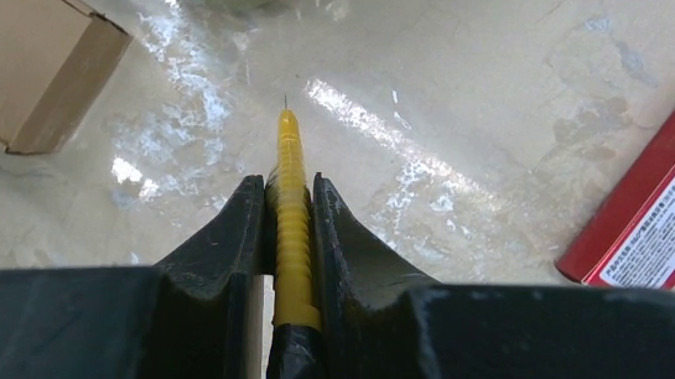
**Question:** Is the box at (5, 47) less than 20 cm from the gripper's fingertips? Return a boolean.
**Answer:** false

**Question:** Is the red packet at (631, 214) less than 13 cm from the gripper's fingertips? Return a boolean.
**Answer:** false

